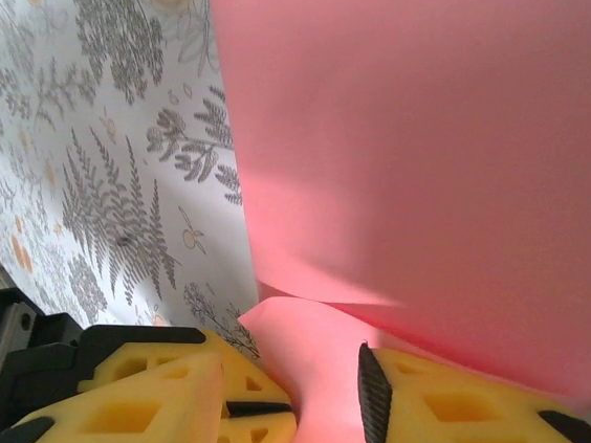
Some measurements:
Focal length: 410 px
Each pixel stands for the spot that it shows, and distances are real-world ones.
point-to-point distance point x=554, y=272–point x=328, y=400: 7.8 cm
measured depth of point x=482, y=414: 7.0 cm
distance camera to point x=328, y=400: 12.5 cm
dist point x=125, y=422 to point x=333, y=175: 6.9 cm
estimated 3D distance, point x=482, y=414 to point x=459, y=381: 0.6 cm
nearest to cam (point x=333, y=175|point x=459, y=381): Point x=459, y=381
